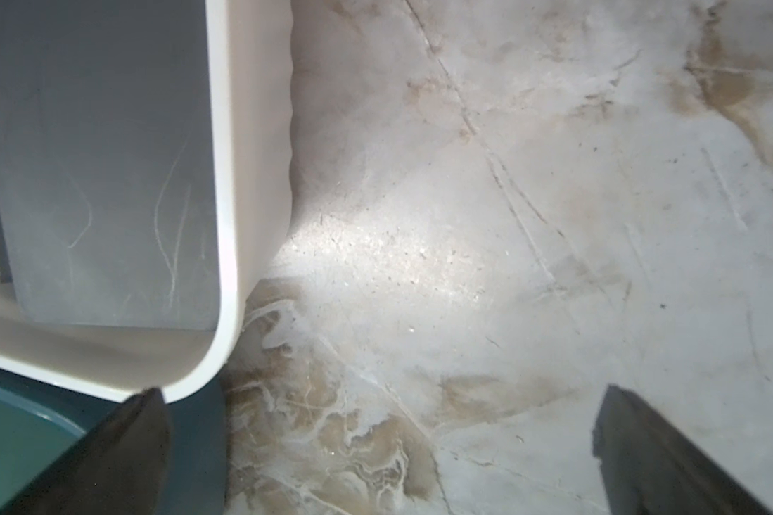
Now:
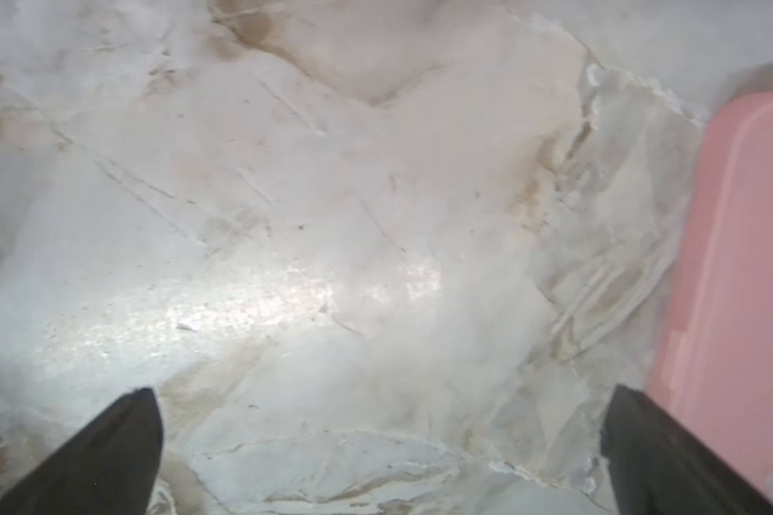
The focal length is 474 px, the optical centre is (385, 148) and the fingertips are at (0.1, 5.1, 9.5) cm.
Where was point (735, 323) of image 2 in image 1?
out of view
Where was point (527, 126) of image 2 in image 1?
out of view
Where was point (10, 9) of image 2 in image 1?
out of view
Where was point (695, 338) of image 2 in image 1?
out of view
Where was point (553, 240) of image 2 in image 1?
out of view
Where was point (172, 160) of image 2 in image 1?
[563, 188]
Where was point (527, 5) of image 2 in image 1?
out of view
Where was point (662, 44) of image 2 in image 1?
out of view
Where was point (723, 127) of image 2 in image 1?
out of view
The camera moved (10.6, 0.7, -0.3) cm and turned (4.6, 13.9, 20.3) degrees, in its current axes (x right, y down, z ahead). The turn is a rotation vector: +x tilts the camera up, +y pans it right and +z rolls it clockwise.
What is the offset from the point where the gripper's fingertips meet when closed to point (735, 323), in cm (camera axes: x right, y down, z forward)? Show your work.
Same point in image 1: out of view, so can't triangulate
Depth: about 19.9 cm
Right of the camera: about 14.7 cm
Down from the camera: about 6.9 cm
From the fingertips = (right, down, depth) - fingertips = (14.7, 6.9, 19.9) - (0.1, 5.1, 9.5) = (14.6, 1.8, 10.4) cm
If I closed now, would that point be between the fingertips? no
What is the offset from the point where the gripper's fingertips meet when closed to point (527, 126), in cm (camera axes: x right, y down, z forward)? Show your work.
Same point in image 1: out of view, so can't triangulate
Depth: about 19.0 cm
Right of the camera = (x - centre x) * depth / focal length = (527 - 385) * 19.0 / 474 = 5.7 cm
Down from the camera = (y - centre y) * depth / focal length = (126 - 148) * 19.0 / 474 = -0.9 cm
From the fingertips = (right, down, depth) - fingertips = (5.7, -0.9, 19.0) - (0.1, 5.1, 9.5) = (5.6, -6.0, 9.5) cm
If I closed now, would that point be between the fingertips? no
